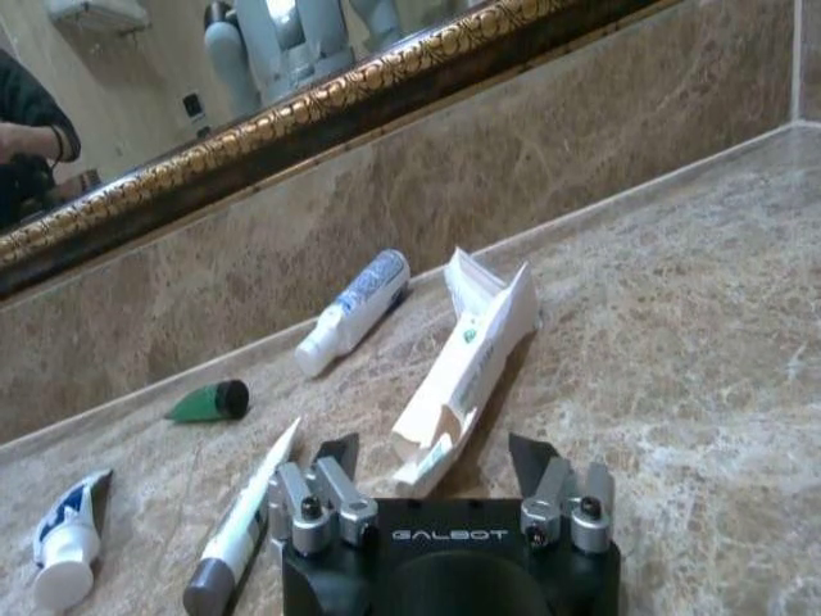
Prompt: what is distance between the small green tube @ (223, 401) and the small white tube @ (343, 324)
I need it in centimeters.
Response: Best guess: 11.6 cm.

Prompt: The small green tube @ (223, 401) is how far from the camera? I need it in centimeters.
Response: I'd estimate 36.9 cm.

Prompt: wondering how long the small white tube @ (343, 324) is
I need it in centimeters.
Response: About 13.7 cm, I think.

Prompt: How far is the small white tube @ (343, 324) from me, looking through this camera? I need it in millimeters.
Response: Estimated at 382 mm.

